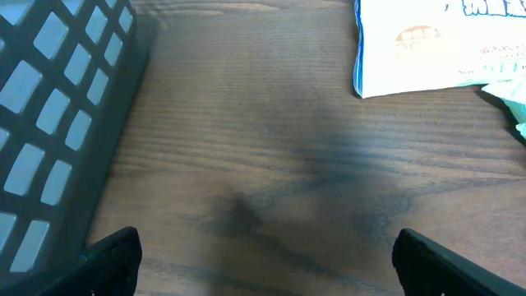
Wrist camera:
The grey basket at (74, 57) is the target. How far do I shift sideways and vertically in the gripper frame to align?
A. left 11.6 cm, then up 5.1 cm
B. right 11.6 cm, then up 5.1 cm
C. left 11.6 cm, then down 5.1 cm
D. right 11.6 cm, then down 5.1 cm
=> A. left 11.6 cm, then up 5.1 cm
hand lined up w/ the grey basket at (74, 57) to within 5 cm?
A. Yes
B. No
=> B. No
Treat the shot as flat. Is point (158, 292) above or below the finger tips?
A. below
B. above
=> A. below
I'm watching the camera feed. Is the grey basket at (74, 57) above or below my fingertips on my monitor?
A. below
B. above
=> B. above
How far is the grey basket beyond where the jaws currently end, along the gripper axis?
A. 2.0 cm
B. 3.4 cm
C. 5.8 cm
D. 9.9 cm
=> D. 9.9 cm
